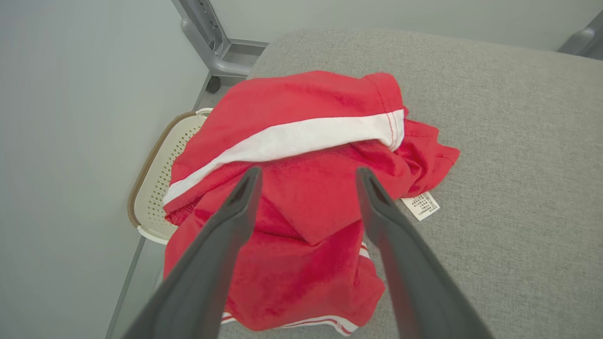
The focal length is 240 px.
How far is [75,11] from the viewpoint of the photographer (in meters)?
0.352

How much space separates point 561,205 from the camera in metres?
0.214

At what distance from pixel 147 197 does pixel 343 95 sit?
54.0cm

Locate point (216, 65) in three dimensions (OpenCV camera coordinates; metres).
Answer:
(-0.278, -0.340, 0.750)

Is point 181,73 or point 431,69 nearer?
point 431,69

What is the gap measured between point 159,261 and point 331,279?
600mm

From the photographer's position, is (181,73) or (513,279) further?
(181,73)

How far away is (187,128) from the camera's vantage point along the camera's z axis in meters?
0.625

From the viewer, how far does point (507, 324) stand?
191 millimetres

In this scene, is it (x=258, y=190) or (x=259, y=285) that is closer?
(x=258, y=190)

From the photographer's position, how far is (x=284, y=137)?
0.191 metres

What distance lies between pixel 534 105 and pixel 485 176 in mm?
120

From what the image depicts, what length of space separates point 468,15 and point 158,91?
752 mm

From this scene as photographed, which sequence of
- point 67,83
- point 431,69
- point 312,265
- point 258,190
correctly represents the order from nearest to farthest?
point 258,190 < point 312,265 < point 431,69 < point 67,83

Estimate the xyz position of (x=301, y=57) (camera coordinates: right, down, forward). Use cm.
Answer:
(0.0, -17.1, 35.2)

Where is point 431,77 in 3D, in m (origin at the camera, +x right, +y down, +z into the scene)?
(0.166, -0.117, 0.293)

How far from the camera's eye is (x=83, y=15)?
1.200ft

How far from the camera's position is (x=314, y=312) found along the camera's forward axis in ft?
0.629

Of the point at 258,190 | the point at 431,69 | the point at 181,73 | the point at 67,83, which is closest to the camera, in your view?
the point at 258,190

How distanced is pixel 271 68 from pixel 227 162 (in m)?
0.219

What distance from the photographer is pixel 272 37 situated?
728 mm

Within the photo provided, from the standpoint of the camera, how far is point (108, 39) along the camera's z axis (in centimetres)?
41.5

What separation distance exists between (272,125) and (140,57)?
483 mm
